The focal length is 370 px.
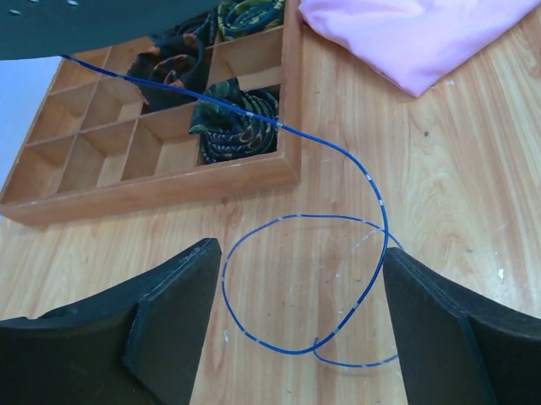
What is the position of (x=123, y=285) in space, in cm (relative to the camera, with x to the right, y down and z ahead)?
(-3.9, 2.2, 10.1)

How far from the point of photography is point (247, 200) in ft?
1.193

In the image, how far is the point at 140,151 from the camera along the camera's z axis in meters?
0.409

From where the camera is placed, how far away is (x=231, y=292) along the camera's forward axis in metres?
0.323

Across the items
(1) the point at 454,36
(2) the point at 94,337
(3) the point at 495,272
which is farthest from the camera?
(1) the point at 454,36

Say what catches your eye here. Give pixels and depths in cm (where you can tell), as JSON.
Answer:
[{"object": "wooden compartment tray", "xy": [150, 190], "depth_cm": 37.1}, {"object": "thin blue cable", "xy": [291, 351]}]

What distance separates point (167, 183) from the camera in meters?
0.358

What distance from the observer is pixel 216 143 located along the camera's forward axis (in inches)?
13.23

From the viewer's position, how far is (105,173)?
461mm

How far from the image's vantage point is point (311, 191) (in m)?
0.339

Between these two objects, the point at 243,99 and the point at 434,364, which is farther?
the point at 243,99

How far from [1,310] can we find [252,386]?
315 millimetres

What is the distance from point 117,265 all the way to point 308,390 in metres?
0.235

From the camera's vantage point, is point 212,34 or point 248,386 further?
point 212,34

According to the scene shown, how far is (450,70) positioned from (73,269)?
1.439 ft

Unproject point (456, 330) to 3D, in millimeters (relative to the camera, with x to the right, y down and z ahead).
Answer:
(40, 27, 74)

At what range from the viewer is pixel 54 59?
23.71 inches

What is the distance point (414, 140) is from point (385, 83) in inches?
3.16
